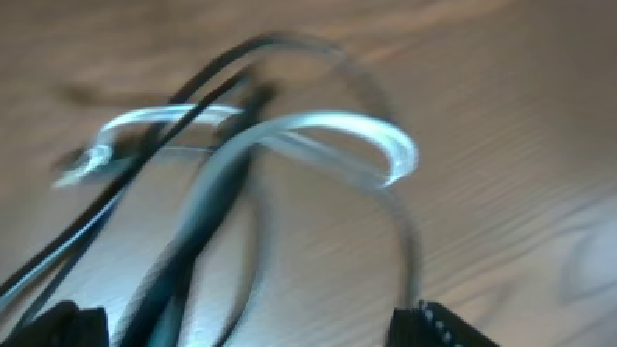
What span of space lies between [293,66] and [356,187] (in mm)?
83

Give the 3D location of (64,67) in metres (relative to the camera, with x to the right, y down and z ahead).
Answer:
(-0.121, -0.052, 0.236)

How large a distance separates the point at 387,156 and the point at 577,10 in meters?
0.201

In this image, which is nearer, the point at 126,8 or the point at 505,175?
the point at 126,8

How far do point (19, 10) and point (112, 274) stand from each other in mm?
139

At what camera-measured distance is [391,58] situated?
0.323 meters

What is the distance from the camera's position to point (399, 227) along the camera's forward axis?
0.331 meters

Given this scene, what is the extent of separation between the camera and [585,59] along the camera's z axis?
1.319 ft

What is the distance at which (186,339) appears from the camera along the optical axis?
0.271 meters

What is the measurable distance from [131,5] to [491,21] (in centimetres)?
24.3

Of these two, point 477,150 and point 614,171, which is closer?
point 477,150

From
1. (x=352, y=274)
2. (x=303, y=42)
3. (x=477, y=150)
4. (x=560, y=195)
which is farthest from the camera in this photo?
(x=560, y=195)

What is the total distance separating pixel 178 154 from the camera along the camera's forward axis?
0.264 meters

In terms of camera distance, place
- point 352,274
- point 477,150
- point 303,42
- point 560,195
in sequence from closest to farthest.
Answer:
1. point 303,42
2. point 352,274
3. point 477,150
4. point 560,195

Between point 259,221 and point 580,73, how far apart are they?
0.907 feet

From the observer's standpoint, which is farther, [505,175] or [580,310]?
[580,310]

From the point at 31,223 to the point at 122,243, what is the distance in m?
0.045

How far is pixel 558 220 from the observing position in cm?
39.6

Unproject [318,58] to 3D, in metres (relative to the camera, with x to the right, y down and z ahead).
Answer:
(0.005, -0.068, 0.300)

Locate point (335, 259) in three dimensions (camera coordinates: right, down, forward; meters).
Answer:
(0.015, 0.051, 0.311)

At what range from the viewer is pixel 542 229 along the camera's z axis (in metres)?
0.389

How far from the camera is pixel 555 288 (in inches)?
15.62

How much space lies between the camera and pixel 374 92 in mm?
319
